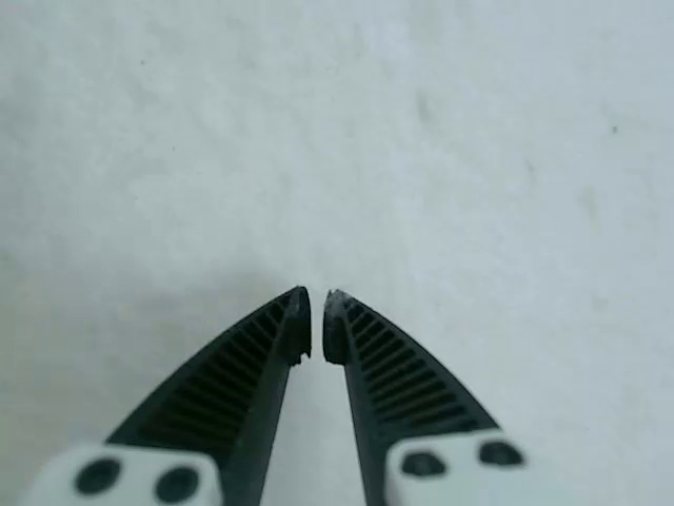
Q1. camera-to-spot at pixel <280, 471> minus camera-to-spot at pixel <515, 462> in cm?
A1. Something like 8.0 centimeters.

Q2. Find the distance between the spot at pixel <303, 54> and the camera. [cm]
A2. That's 18.1 centimeters.

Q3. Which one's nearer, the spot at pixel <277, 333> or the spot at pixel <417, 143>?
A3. The nearer one is the spot at pixel <277, 333>.

